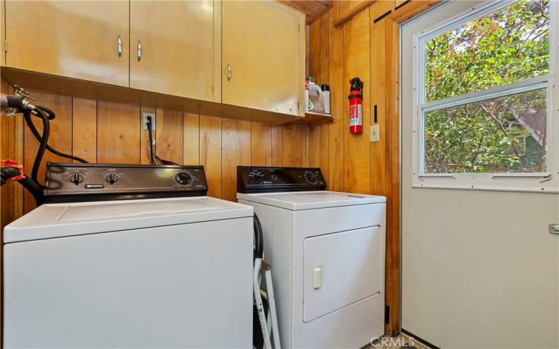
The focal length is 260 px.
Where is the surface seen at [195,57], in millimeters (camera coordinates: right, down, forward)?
(-468, -651, 1428)

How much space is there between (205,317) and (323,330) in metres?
0.68

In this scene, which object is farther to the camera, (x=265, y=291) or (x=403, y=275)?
(x=403, y=275)

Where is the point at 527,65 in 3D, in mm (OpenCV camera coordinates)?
(1132, -498, 1170)

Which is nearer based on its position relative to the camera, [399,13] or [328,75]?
[399,13]

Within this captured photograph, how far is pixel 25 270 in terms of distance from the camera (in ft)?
2.25

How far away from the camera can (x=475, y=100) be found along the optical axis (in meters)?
1.34

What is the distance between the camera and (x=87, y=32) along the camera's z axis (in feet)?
3.86

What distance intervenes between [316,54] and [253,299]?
1997mm

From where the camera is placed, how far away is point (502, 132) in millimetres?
1243

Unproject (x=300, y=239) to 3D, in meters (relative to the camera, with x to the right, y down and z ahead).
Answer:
(0.10, 0.31, 1.24)

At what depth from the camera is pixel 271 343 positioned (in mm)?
1286

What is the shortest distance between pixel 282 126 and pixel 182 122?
2.66 ft

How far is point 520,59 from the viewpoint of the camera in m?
1.20

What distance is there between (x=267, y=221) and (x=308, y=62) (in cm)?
162

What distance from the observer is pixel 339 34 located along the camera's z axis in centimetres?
201

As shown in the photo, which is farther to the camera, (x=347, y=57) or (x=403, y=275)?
(x=347, y=57)

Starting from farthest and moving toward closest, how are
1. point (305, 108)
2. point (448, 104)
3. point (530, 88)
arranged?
point (305, 108) → point (448, 104) → point (530, 88)

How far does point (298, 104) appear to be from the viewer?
181cm

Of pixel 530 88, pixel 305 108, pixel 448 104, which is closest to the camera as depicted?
pixel 530 88

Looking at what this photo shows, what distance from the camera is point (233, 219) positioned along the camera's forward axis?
40.3 inches

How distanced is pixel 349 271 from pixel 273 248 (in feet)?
1.44

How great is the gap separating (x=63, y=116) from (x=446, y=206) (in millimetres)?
2149
